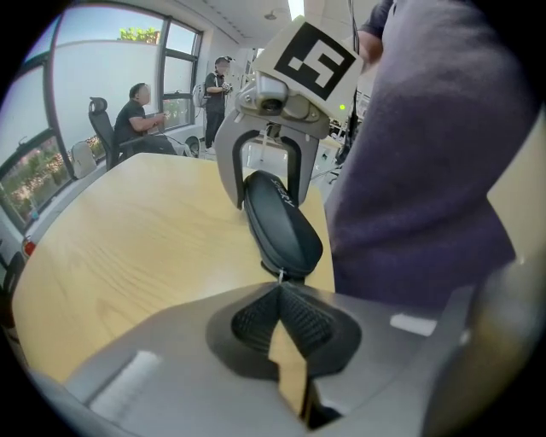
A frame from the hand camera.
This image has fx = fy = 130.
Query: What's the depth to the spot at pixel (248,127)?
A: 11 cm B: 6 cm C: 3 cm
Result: A
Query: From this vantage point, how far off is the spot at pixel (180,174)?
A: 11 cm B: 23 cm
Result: B
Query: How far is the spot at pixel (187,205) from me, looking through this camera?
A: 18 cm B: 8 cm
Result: A
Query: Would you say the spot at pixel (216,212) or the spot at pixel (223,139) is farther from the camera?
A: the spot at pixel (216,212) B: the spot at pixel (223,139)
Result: A
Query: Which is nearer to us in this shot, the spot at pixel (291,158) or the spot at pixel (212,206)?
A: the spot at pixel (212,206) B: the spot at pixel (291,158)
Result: B
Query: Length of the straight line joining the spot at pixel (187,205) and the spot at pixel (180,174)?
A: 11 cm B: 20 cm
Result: A
